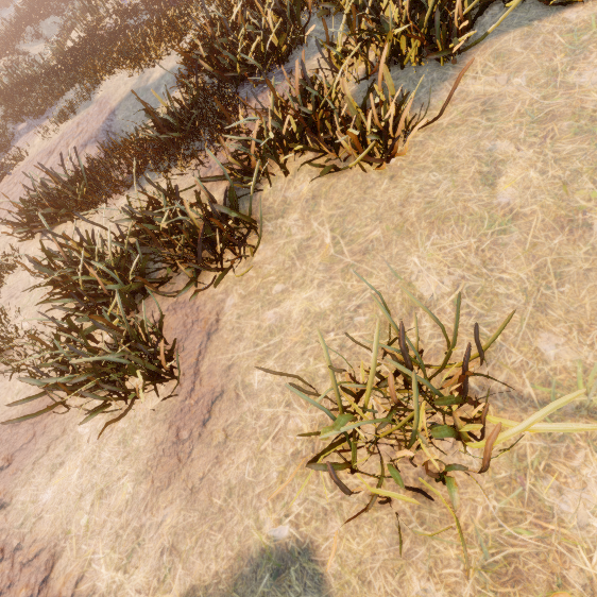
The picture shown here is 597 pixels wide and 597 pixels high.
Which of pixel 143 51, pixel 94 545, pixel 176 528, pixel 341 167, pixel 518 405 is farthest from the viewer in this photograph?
pixel 143 51

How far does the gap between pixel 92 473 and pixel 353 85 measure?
751cm

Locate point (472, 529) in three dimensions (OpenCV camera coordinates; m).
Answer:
(1.46, 1.94, 2.70)

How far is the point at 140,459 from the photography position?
4.44 meters

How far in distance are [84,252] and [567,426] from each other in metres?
7.75

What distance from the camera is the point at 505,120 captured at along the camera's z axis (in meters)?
4.56

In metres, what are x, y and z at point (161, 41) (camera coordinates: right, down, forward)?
(-4.43, -8.34, 11.73)

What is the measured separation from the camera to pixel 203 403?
4548mm

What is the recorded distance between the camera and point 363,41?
6.80m

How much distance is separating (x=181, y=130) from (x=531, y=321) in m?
8.17

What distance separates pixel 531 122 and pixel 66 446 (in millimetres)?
7849

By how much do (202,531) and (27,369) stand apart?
15.2 ft

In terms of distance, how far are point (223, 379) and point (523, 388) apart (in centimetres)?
350

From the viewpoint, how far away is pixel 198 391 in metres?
4.70

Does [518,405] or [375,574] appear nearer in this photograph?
[375,574]

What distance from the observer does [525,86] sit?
4661mm

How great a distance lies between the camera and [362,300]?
4.30 metres

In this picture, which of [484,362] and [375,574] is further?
[484,362]

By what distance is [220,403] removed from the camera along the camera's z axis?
4.44 m

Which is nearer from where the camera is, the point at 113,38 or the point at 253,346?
the point at 253,346

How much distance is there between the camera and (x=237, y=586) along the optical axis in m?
3.16

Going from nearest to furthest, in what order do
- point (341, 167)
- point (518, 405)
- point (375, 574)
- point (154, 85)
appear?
point (375, 574), point (518, 405), point (341, 167), point (154, 85)

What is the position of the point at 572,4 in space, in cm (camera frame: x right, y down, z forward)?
(393, -419, 492)
